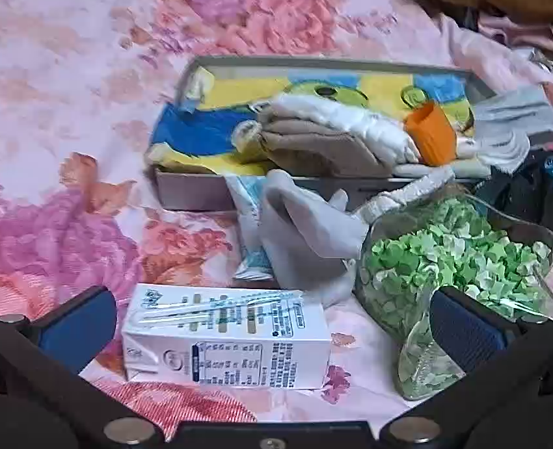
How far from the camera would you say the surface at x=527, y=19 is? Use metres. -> 0.594 m
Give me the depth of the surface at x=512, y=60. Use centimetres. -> 57.8 cm
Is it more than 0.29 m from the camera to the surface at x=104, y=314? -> no
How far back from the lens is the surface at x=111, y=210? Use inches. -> 13.6 in
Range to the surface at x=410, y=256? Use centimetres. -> 30.7 cm
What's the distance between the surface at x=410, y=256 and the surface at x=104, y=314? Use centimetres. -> 22.2 cm
